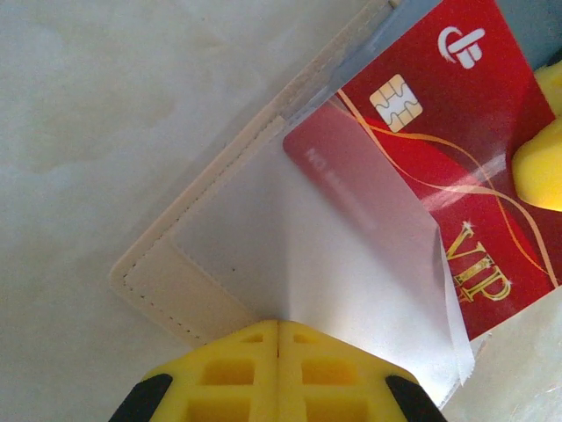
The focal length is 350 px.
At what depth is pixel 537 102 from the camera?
0.08 meters

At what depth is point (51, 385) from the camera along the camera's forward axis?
3.23 inches

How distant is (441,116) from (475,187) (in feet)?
0.07

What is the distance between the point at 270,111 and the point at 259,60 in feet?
0.04

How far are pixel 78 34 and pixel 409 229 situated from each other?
0.299 feet

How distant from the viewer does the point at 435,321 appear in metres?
0.10

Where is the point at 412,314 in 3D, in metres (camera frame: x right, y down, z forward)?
(0.041, 0.030, 0.103)

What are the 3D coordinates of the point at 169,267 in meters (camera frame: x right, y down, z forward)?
(-0.026, 0.013, 0.086)

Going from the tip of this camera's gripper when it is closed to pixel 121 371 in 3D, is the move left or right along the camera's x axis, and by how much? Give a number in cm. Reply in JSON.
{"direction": "left", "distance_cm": 4.0}

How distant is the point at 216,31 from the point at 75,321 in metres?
0.08

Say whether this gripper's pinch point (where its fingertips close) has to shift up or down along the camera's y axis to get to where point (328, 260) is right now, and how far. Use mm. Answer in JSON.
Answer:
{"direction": "up", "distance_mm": 21}

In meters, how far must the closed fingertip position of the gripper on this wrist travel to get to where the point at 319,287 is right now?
0.02

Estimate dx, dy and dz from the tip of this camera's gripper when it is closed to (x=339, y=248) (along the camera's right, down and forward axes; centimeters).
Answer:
(1.7, -2.5, 0.1)

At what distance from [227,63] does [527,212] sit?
0.09m

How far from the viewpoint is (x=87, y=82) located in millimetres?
76

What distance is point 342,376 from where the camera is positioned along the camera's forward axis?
0.237ft

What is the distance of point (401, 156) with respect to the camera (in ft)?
0.28

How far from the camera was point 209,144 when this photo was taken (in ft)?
0.28

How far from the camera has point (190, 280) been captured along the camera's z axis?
0.289ft

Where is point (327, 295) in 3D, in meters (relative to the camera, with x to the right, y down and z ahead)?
(0.015, 0.023, 0.097)

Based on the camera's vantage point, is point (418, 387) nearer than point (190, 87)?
Yes

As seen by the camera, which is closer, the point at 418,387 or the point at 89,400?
the point at 418,387

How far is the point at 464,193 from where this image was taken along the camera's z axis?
8.7cm

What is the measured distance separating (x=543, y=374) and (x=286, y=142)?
0.14 meters
